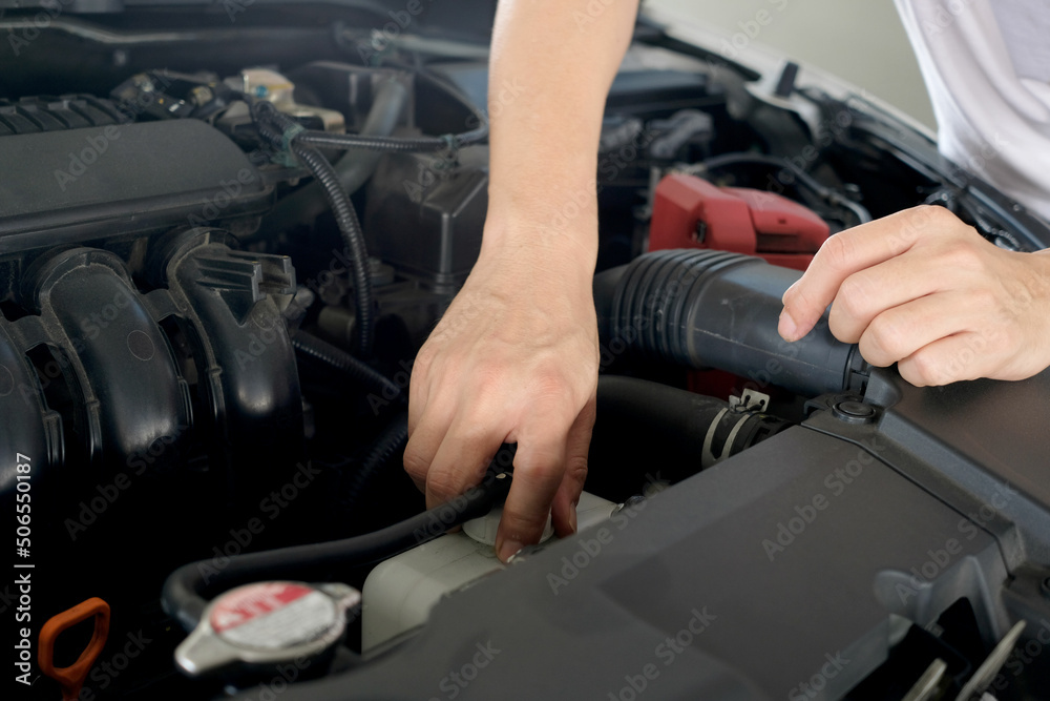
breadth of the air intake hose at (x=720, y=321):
2.8 inches
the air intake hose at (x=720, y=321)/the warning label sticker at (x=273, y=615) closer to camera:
the warning label sticker
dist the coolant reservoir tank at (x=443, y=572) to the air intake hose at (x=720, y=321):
10.1 inches
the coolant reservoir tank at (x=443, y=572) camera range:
23.9 inches
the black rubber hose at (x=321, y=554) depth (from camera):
22.1 inches
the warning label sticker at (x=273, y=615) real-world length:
1.8 inches
